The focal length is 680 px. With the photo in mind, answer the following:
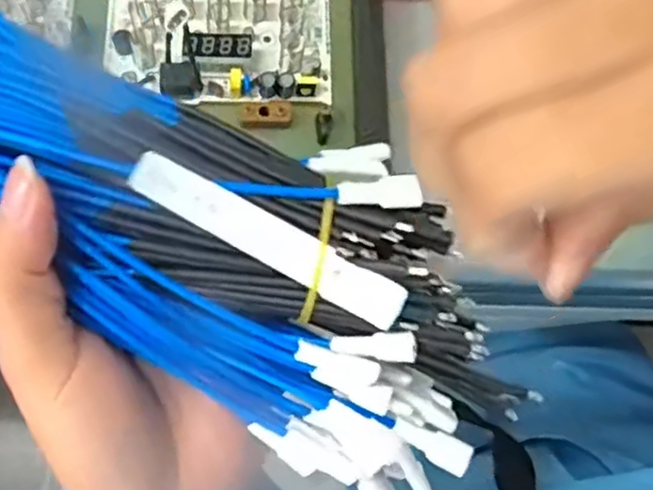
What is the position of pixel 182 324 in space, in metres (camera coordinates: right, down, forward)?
(-0.041, 0.022, 0.187)

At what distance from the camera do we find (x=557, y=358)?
58.0 centimetres

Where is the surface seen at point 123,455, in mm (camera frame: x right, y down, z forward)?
(-55, 57, 180)

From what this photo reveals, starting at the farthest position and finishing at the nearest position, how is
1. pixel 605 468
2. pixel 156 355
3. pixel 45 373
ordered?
pixel 605 468 → pixel 156 355 → pixel 45 373

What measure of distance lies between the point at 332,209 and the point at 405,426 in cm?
6.4

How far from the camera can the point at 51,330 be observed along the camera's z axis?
0.17 meters

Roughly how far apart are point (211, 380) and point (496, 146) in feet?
0.34

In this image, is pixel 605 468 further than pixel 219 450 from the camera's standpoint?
Yes

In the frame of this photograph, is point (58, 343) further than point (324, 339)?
No

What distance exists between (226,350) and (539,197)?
0.10 meters

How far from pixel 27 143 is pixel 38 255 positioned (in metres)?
0.04

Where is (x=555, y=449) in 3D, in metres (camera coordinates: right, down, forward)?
(0.143, 0.130, 0.456)

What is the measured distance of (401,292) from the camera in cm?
18.1

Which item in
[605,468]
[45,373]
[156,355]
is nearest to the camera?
[45,373]

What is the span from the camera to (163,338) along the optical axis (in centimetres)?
18.6

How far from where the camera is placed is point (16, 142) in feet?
0.58

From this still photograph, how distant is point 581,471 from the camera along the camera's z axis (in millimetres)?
448

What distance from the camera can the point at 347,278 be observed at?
18.3 centimetres

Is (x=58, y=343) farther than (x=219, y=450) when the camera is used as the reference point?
No

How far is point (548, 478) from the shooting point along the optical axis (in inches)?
17.41

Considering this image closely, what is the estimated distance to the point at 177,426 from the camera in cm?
19.1

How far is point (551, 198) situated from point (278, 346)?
0.301 ft

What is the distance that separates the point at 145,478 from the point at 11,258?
0.235 feet
